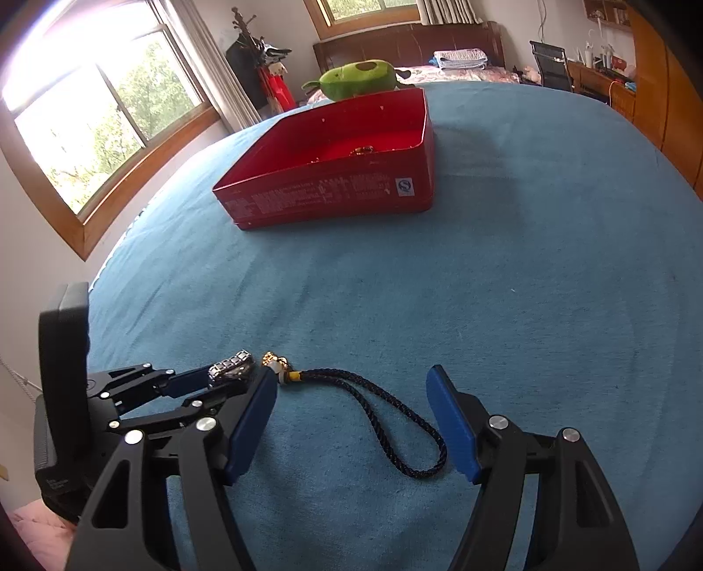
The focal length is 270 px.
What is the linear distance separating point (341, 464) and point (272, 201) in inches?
10.17

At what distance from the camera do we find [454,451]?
0.072 metres

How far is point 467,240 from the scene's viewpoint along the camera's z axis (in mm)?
209

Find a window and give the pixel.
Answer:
(88, 110)

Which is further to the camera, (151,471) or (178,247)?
(178,247)

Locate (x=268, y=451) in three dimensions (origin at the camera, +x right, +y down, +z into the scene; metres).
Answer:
(-0.058, 0.107, 0.163)

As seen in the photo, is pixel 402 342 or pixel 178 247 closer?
pixel 402 342

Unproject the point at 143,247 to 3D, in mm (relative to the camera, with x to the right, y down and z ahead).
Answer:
(-451, -114, 453)

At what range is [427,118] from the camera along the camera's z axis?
23.7cm

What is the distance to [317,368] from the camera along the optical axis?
18.9 cm

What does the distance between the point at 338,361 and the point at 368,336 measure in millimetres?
28

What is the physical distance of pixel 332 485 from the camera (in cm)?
14.0

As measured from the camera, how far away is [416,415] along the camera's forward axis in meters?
0.149

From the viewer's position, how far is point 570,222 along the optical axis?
0.184 metres

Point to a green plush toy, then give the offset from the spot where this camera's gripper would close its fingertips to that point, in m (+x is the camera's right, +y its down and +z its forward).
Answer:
(360, 77), offset (0.021, -0.533, 0.322)

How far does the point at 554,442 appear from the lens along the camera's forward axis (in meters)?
0.059

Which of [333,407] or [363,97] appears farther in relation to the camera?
[363,97]

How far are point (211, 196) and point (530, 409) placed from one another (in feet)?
1.830

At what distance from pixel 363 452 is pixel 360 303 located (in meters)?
0.110
